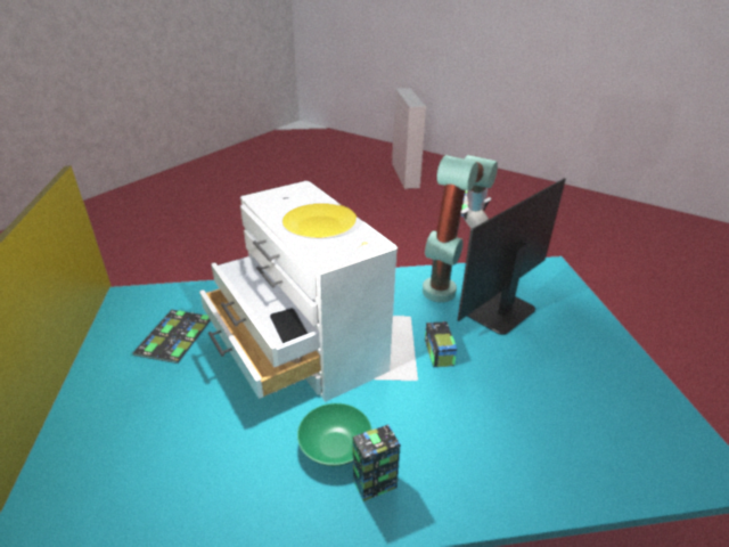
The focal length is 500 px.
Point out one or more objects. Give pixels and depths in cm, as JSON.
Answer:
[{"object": "bowl", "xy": [332, 433], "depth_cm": 130.9}, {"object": "phone", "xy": [288, 325], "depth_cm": 137.8}, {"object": "book", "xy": [172, 336], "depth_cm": 160.7}, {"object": "plate", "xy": [319, 220], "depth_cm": 137.3}]

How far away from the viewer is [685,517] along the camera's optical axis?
45.40 inches

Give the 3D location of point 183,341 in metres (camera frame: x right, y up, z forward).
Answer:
(-0.575, -0.216, 1.590)

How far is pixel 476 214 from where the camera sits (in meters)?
1.933

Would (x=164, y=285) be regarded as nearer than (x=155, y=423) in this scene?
No

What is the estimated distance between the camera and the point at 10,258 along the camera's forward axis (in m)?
1.229

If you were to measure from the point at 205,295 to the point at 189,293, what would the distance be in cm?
32.4

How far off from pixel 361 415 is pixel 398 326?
43.8 cm

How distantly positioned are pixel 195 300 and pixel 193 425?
1.876ft

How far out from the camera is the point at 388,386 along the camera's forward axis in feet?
4.767

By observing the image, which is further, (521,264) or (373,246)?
(521,264)

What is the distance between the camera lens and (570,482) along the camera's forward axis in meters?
1.203

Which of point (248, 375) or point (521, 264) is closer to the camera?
point (248, 375)

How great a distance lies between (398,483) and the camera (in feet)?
3.920

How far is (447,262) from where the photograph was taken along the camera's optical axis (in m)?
1.716

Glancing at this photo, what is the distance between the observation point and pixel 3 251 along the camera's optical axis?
120.3 centimetres

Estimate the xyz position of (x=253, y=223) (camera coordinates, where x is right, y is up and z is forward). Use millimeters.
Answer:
(-319, 142, 1434)

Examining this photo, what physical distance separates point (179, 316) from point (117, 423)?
44.3cm
